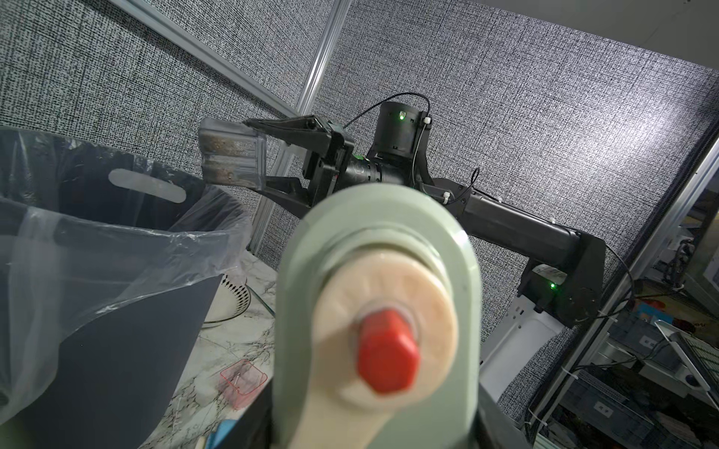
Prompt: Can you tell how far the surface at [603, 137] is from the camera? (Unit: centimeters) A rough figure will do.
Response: 60

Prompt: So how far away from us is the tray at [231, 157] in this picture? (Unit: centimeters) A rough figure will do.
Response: 24

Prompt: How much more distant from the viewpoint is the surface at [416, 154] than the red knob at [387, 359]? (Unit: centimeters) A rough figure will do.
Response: 27

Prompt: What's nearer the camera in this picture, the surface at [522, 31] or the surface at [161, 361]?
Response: surface at [161, 361]

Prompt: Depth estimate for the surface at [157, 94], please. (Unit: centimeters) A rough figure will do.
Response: 51

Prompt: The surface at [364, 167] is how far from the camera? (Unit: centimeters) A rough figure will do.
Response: 30

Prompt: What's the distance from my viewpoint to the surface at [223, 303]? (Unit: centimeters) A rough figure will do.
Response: 56

